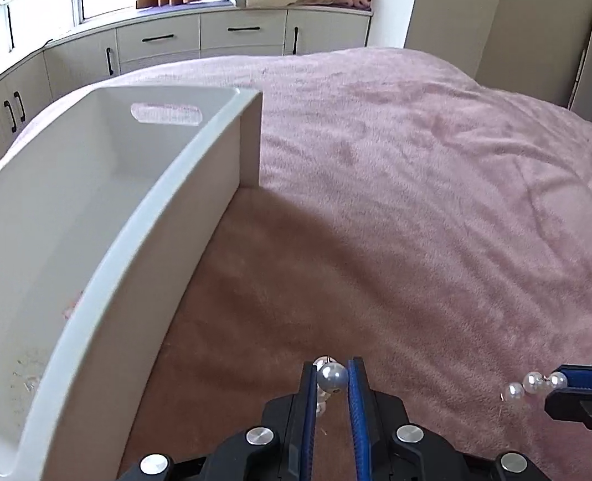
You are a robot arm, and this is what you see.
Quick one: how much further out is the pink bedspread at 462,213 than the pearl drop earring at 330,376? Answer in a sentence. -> The depth of the pink bedspread at 462,213 exceeds that of the pearl drop earring at 330,376 by 7.9 inches.
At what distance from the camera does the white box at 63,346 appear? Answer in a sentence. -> The z-distance from the camera to the white box at 63,346 is 4.0 inches.
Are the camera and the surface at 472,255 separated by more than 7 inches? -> yes
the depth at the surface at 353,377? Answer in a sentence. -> The picture puts the surface at 353,377 at a depth of 4.2 inches.
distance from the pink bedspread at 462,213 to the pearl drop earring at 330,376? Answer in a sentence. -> Measured point to point, the pink bedspread at 462,213 and the pearl drop earring at 330,376 are 10.4 inches apart.
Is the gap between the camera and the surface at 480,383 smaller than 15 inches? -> yes
